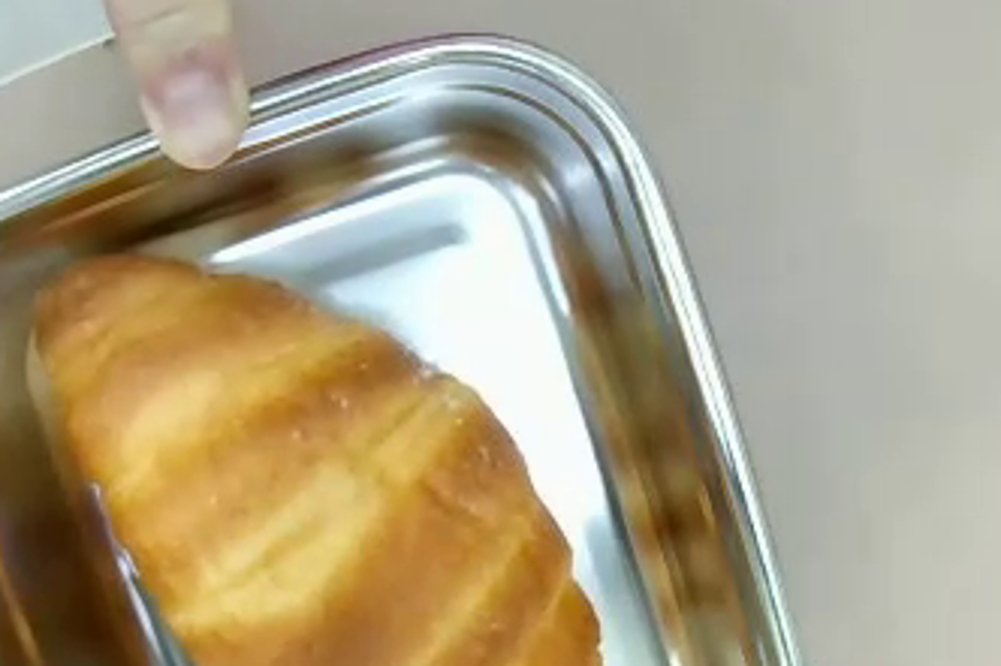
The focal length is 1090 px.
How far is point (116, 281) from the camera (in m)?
0.19
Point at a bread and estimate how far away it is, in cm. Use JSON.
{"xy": [333, 549], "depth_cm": 17.5}
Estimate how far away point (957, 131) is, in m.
0.21
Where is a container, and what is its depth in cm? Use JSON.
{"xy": [688, 480], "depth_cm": 18.4}
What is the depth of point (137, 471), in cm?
18.4
